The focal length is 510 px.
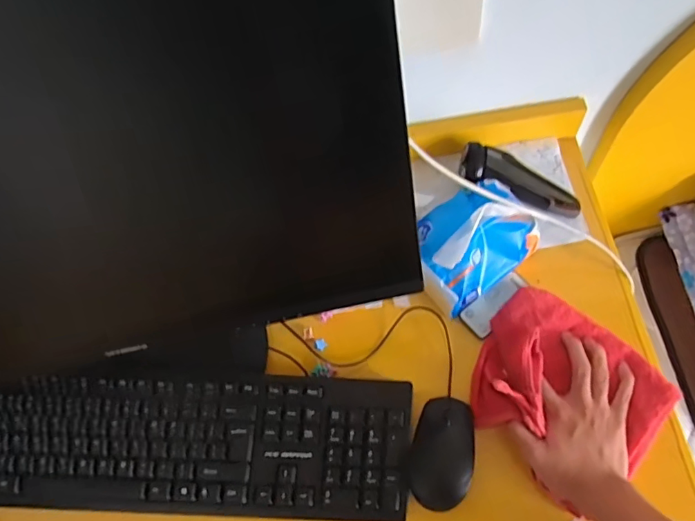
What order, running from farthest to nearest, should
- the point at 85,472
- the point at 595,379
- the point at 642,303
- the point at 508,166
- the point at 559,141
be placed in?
the point at 642,303, the point at 559,141, the point at 508,166, the point at 85,472, the point at 595,379

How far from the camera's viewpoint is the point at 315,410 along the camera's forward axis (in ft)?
1.652

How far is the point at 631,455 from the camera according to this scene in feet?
1.478

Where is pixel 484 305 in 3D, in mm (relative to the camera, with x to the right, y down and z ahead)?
(155, 51, 547)

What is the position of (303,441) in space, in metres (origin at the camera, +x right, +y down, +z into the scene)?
(-0.039, 0.177, 0.498)

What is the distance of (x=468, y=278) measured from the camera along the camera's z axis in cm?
51.7

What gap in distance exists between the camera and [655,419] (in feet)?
1.488

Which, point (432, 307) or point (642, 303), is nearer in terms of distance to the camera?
point (432, 307)

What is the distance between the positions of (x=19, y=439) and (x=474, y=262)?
0.474m

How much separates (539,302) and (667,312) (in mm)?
457

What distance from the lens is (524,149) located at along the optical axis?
0.632 m

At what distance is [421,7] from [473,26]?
57mm

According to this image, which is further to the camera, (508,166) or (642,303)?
(642,303)

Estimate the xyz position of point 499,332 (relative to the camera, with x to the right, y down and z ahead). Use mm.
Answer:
(166, 78, 526)

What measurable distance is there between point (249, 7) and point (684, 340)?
0.821m

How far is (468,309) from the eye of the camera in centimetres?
55.0

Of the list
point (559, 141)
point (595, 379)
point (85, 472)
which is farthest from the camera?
point (559, 141)

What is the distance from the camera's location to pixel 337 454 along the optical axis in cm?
48.9

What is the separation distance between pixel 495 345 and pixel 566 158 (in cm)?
27.9

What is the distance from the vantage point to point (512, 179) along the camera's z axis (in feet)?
1.899

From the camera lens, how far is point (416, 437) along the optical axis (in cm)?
48.3

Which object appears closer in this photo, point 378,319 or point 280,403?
point 280,403

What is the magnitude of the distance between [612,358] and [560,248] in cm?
16.1
